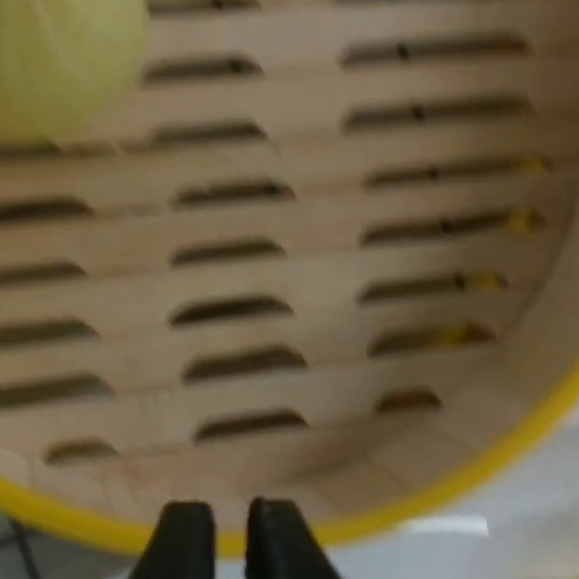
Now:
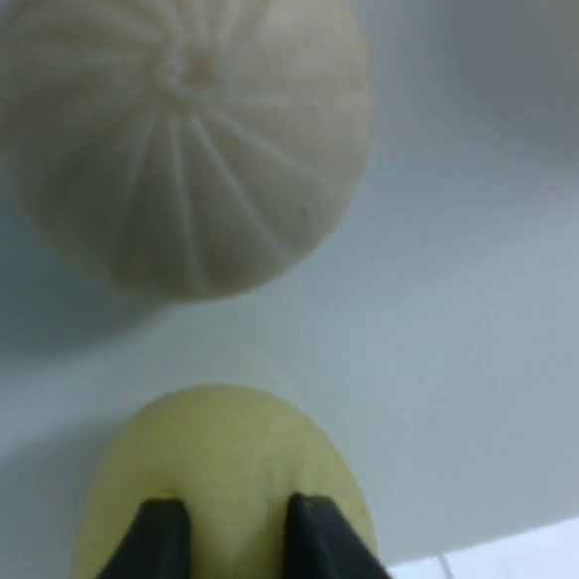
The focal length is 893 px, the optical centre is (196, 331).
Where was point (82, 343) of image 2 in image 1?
out of view
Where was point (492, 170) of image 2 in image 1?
out of view
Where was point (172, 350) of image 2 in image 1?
out of view
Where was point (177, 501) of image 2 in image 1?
on the gripper
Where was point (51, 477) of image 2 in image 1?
out of view
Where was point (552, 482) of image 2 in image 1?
out of view
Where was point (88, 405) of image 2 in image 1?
out of view
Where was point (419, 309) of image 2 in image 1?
out of view
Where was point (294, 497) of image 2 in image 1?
on the gripper
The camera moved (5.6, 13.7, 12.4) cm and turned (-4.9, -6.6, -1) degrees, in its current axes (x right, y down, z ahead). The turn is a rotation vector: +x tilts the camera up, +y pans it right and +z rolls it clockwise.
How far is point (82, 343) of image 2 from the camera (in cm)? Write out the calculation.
In image 1: out of view, so can't triangulate
Depth by eye ≈ 15.0 cm
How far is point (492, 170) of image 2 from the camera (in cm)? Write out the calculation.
In image 1: out of view, so can't triangulate
Depth by eye ≈ 15.2 cm
